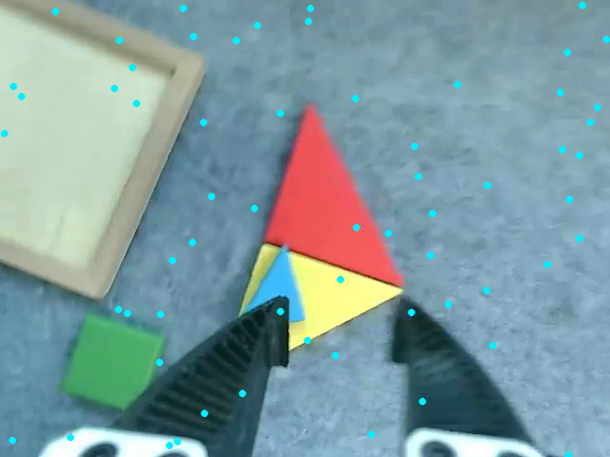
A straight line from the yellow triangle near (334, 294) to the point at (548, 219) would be 11.4 cm long.
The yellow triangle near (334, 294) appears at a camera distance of 19.3 cm.
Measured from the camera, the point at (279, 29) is 20.7 cm away.
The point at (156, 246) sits 19.7 cm from the camera.
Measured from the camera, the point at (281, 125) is 20.5 cm away.
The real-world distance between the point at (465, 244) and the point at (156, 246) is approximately 14.6 cm.
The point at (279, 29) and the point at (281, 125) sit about 4.7 cm from each other.
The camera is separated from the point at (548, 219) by 21.3 cm.
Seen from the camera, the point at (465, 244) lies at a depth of 20.9 cm.
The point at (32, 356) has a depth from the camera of 19.0 cm.
